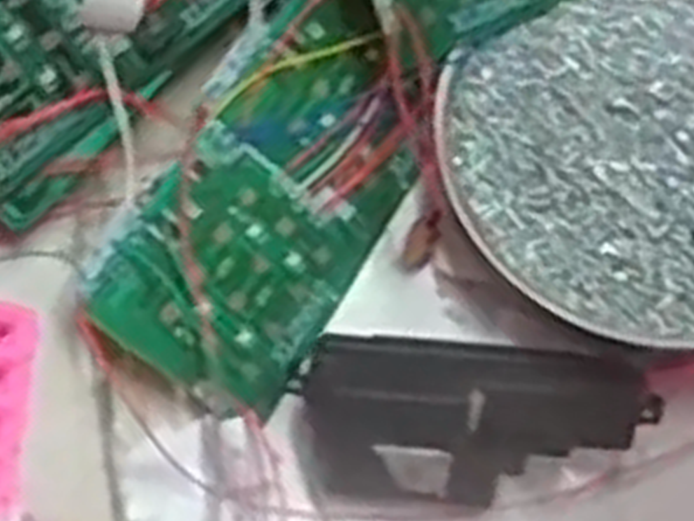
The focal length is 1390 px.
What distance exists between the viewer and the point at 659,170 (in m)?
0.444

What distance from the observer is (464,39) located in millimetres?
439

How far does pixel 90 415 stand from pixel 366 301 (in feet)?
0.302

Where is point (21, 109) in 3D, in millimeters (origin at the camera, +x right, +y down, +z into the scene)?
(-94, -44, 402)

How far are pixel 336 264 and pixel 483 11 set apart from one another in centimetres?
9.3

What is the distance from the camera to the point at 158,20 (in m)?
0.417

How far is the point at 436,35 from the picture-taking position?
0.436 meters

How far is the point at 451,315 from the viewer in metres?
0.436

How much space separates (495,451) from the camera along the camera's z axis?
402 millimetres

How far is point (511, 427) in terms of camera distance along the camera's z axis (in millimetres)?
403

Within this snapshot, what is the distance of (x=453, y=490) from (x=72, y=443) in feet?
0.361

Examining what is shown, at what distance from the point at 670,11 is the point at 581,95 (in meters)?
0.043

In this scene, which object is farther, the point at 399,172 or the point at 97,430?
the point at 399,172

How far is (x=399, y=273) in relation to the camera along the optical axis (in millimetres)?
439

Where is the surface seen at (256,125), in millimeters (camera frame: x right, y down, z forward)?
(-28, -42, 428)

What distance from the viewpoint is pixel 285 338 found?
16.74 inches

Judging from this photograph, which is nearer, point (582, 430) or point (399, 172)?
point (582, 430)

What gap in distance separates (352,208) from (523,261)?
2.22 inches

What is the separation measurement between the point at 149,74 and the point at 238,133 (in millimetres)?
32

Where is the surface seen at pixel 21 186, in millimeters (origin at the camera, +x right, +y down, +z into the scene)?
(-95, -22, 408)
